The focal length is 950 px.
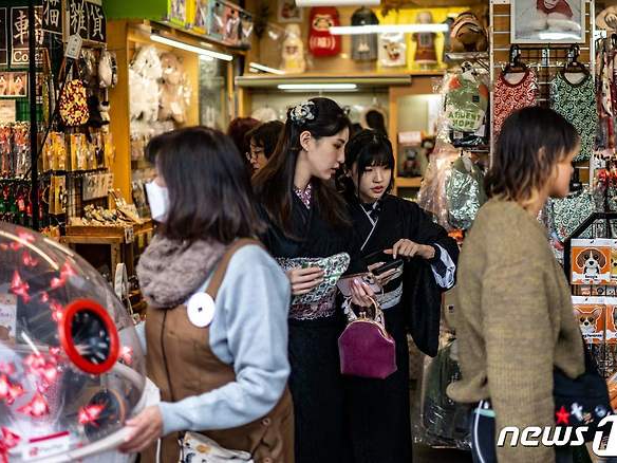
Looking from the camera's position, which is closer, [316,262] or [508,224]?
[508,224]

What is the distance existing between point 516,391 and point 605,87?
3312 millimetres

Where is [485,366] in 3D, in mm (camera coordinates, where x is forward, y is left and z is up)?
(2483, -459, -349)

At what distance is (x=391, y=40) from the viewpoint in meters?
9.63

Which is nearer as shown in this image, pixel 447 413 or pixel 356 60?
pixel 447 413

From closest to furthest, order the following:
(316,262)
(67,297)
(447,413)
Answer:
1. (67,297)
2. (316,262)
3. (447,413)

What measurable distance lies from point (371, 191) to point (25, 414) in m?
2.26

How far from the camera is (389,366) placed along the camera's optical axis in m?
3.46

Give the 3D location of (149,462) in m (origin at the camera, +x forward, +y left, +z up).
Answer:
(2.54, 0.42, -0.62)

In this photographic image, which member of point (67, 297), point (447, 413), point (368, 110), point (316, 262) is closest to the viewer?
point (67, 297)

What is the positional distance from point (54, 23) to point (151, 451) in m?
3.39

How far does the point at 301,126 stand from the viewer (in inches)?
136

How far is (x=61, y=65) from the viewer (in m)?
5.43

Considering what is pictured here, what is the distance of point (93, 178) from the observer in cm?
591

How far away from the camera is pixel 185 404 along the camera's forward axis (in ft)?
7.02

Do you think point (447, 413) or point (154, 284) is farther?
point (447, 413)

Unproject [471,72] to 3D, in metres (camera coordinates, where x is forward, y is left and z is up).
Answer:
(5.15, -0.88, 0.85)

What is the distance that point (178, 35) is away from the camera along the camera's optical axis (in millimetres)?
7400

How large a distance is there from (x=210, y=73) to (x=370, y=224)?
5145mm

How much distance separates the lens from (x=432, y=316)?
4.12 m

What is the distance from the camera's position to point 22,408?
82.9 inches

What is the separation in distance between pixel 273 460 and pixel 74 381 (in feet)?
1.85

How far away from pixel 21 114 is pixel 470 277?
3.55 m
